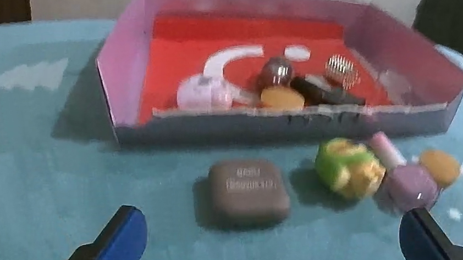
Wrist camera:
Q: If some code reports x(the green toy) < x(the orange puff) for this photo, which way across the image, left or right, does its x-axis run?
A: Right.
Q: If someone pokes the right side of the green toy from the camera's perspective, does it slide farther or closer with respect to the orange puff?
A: Farther.
